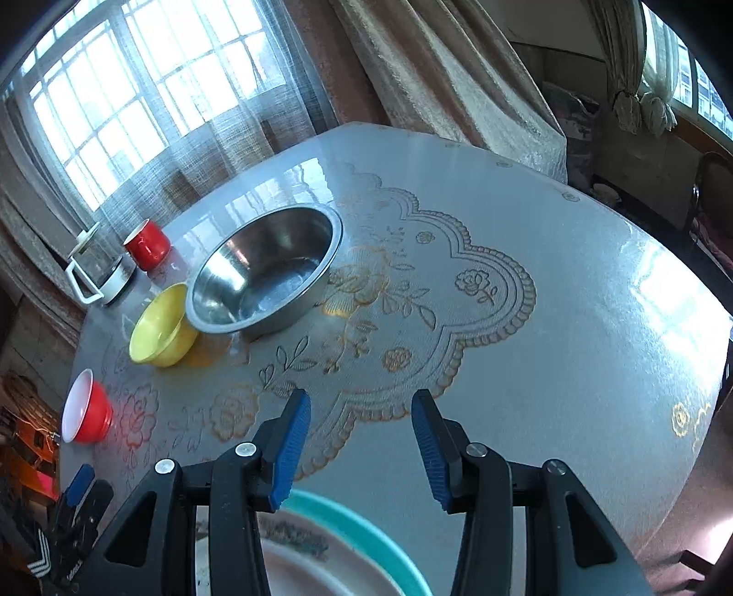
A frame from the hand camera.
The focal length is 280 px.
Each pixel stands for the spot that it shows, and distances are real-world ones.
**What distance is there between the point at <566, 456> and the point at <242, 294>?**
34.0 cm

**Which is at less depth: the point at <566, 456> or the point at <538, 164>?**
the point at <566, 456>

**i need the depth for the point at <212, 346>**
27.3 cm

**Give me the depth of the point at <518, 105>.**
77.8 cm

**What is the distance between the camera and the point at <242, 294>?**
30.3 cm

**Is distance camera to the point at <245, 466> smaller than 3 cm? (Y/N)**
N

**What's the depth to the point at <400, 206>?**
32.9 cm

